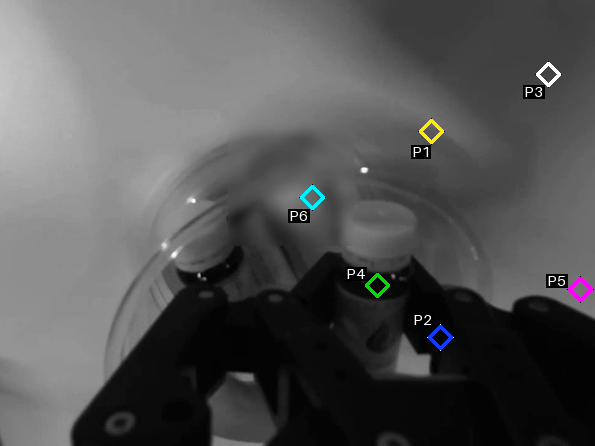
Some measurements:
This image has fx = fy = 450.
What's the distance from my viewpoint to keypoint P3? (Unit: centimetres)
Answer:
Approx. 18.6 centimeters.
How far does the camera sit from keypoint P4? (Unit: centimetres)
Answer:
Approx. 14.1 centimeters.
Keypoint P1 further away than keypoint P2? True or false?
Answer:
True.
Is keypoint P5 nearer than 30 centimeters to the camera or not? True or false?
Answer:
True.
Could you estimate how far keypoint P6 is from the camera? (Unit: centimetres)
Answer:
Approx. 18.8 centimeters.
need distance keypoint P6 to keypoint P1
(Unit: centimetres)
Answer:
Approx. 5.5 centimeters.
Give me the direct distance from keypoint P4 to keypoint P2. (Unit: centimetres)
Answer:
Approx. 2.4 centimeters.
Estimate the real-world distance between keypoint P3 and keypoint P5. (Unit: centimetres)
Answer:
Approx. 11.7 centimeters.
